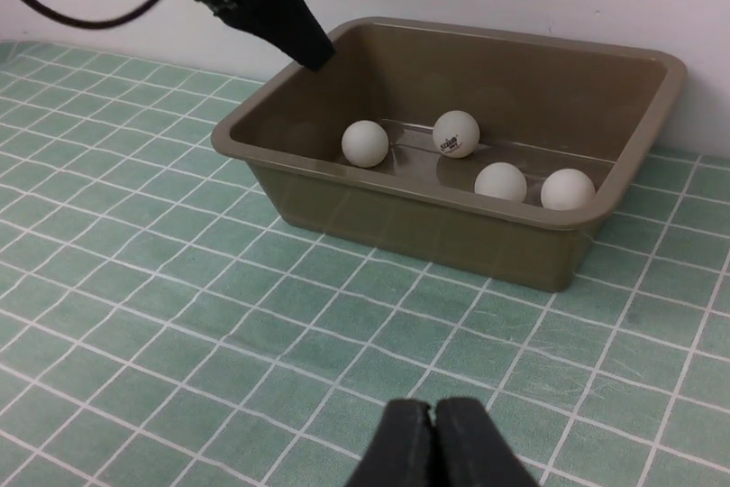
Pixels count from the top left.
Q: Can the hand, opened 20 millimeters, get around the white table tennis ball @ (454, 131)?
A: No.
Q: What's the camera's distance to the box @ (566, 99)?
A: About 680 millimeters.
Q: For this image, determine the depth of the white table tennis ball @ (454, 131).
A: About 695 millimeters.
